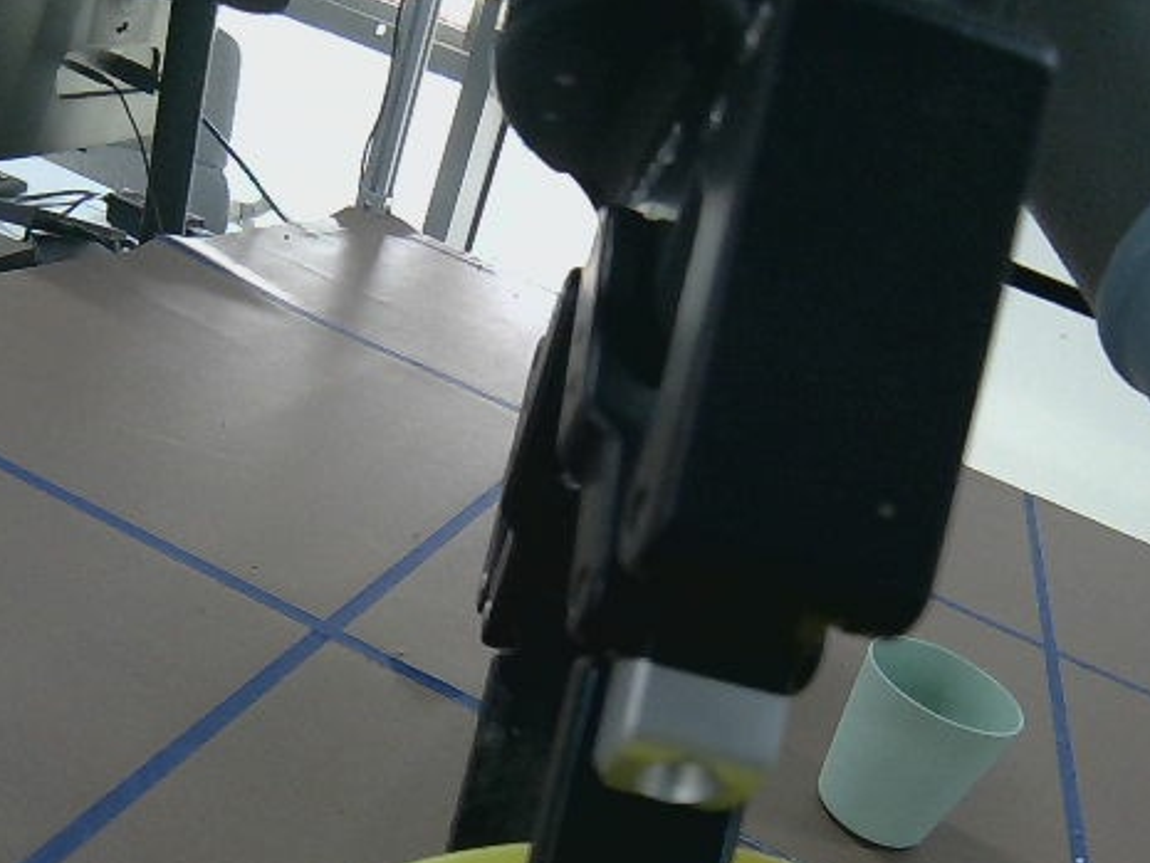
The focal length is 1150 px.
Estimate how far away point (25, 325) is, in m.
0.772
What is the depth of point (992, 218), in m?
0.109
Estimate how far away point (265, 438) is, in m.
0.742
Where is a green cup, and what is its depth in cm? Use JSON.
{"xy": [928, 720], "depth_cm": 52.5}
